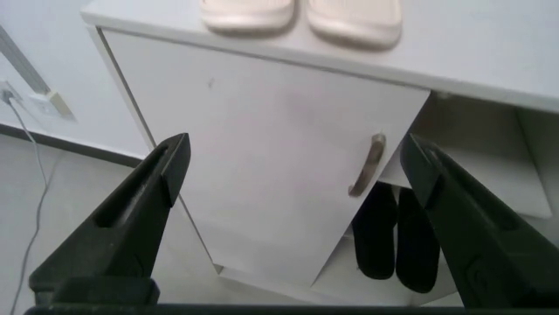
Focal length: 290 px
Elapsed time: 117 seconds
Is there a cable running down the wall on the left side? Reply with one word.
Yes

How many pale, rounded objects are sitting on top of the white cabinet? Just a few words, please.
Two objects

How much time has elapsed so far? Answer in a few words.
117 seconds

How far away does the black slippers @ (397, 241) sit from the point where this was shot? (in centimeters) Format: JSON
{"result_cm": 61.5}

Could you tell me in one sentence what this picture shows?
Two black gripper fingers are in front of a white cabinet with a dark handle, with a pair of black slippers in the open space to its right and two pale objects on top.

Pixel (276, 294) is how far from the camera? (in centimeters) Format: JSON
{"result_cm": 90.5}

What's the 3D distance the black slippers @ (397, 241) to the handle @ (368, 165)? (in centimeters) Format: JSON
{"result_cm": 40.5}

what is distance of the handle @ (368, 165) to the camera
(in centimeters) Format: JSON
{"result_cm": 28.9}

